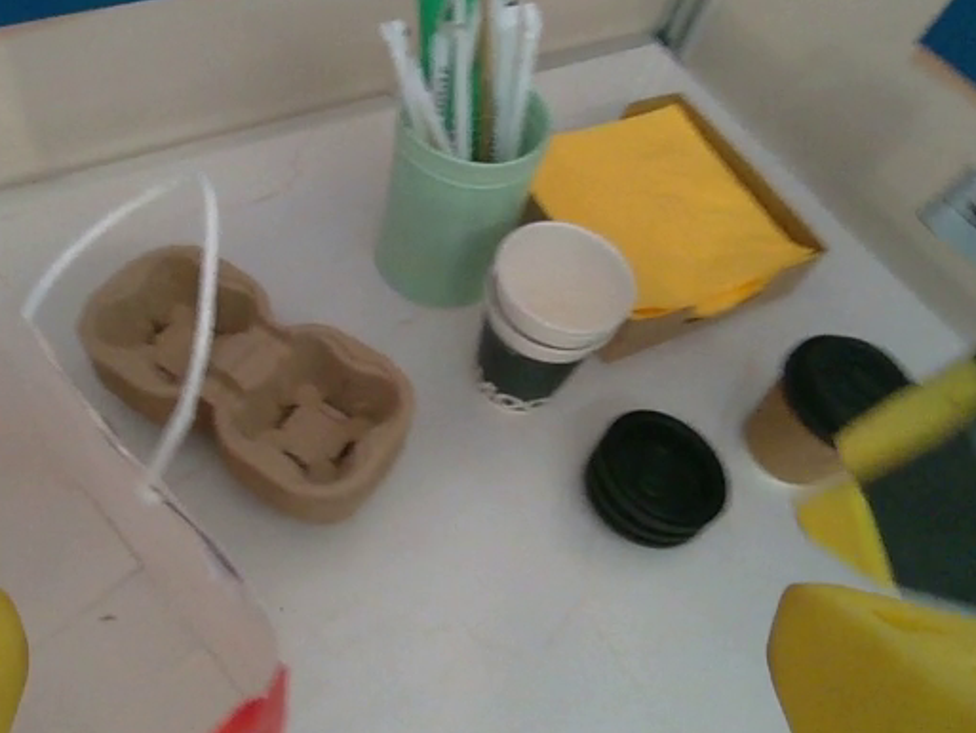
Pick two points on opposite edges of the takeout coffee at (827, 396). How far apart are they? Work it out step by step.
True span ≈ 11.2 cm
Endpoints: (768, 472), (869, 343)
Span in pixels = √((869 − 768)² + (472 − 343)²) = 164 px
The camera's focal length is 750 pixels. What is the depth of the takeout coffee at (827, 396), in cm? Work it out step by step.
Depth = focal length × true span / span in pixels = 750 × 11.2 / 164 = 51.2 cm
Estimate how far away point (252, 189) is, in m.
0.652
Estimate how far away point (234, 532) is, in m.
0.488
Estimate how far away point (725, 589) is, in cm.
50.2
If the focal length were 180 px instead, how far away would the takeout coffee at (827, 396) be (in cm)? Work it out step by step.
Depth = focal length × true span / span in pixels = 180 × 11.2 / 164 = 12.3 cm
